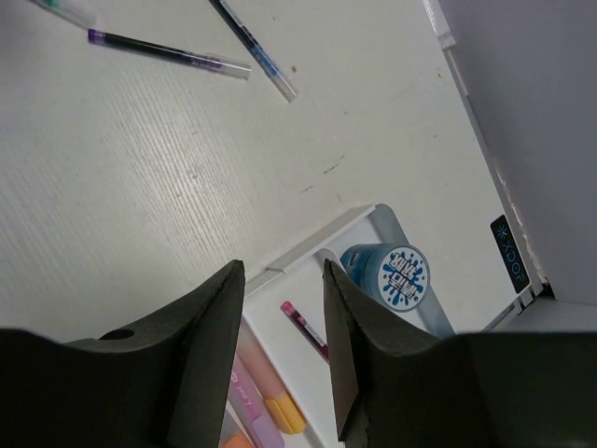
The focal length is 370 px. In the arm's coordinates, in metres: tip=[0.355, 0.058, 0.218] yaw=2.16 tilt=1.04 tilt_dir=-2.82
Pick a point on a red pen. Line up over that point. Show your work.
Red pen: at (299, 321)
Where the gripper would land: (198, 266)
Error right in the picture ≈ 0.100 m
Error up in the picture ≈ -0.054 m
Picture right, in the arm's axes = (cos(yaw), sin(yaw)) = (cos(2.16), sin(2.16)) = (-0.556, 0.831)
Picture up, in the arm's axes = (-sin(yaw), cos(yaw)) = (-0.831, -0.556)
Move = error right × picture right + error up × picture up = 0.100 × (-0.556, 0.831) + (-0.054) × (-0.831, -0.556) = (-0.011, 0.113) m
New position = tip + move = (0.355, 0.058) + (-0.011, 0.113) = (0.344, 0.171) m
Distance to move = √((-0.011)² + 0.113²) = 0.114 m
Lined up before the move (within 0.02 m)? 0.114 ≥ 0.02, so no
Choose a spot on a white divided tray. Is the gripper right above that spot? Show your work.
White divided tray: at (262, 305)
Where the gripper would land: (198, 266)
Error right in the picture ≈ 0.063 m
Error up in the picture ≈ -0.037 m
Picture right, in the arm's axes = (cos(yaw), sin(yaw)) = (cos(2.16), sin(2.16)) = (-0.556, 0.831)
Picture up, in the arm's axes = (-sin(yaw), cos(yaw)) = (-0.831, -0.556)
Move = error right × picture right + error up × picture up = 0.063 × (-0.556, 0.831) + (-0.037) × (-0.831, -0.556) = (-0.004, 0.073) m
New position = tip + move = (0.355, 0.058) + (-0.004, 0.073) = (0.351, 0.131) m
Distance to move = √((-0.004)² + 0.073²) = 0.073 m
Lined up (within 0.02 m)? 0.073 ≥ 0.02, so no
